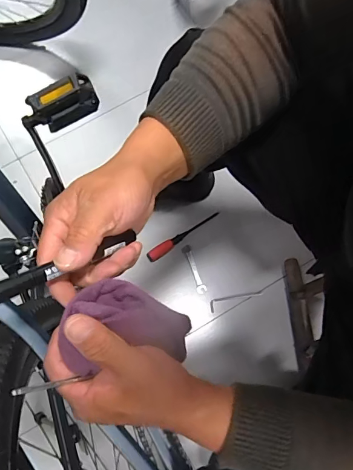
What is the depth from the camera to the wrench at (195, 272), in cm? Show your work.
Edge pixels: (184, 246), (203, 294)
True span across the view ≈ 12.5 cm
Apparent span = √((203 - 184)² + (294 - 246)²) = 52 px
Focal length ≈ 380 px
Distance = focal length × true span / apparent span = 380 × 12.5 / 52 = 91.3 cm
